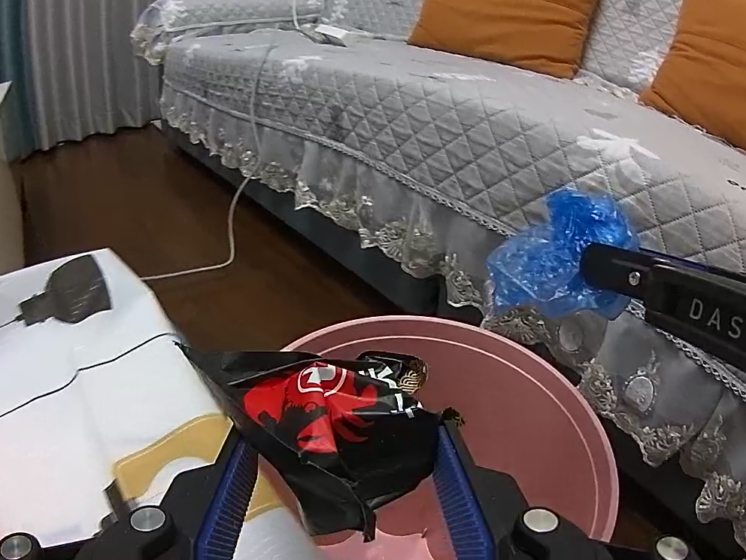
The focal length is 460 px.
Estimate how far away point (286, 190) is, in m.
0.897
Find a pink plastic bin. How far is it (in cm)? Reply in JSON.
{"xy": [528, 424], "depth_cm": 34.0}
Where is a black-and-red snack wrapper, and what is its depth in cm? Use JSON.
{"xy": [340, 430], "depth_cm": 11.0}
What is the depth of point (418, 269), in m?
0.652
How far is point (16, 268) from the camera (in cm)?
48.3
